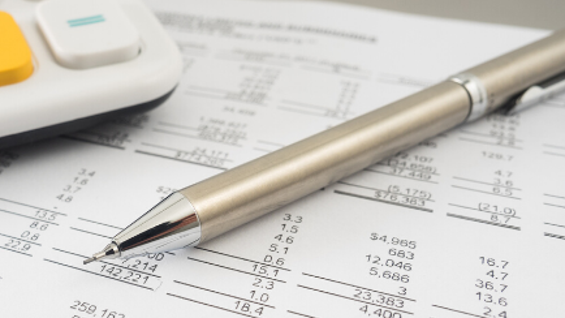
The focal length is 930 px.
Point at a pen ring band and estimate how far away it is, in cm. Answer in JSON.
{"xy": [473, 94], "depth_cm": 15.9}
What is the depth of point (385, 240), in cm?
14.3
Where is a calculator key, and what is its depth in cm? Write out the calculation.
Pixel: (87, 30)
Opposite edges: (37, 16), (138, 44)
Apparent size = sqrt((138 - 37)^2 + (44 - 16)^2) = 105 px
Real size: about 1.7 cm
Distance = focal length * real size / apparent size = 930 * 1.7 / 105 = 15.1 cm
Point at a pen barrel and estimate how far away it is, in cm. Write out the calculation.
Pixel: (324, 158)
Opposite edges: (197, 213), (468, 95)
Apparent size = sqrt((468 - 197)^2 + (213 - 95)^2) = 296 px
Real size: about 4.6 cm
Distance = focal length * real size / apparent size = 930 * 4.6 / 296 = 14.5 cm
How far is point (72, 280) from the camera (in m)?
0.136
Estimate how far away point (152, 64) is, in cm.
15.3
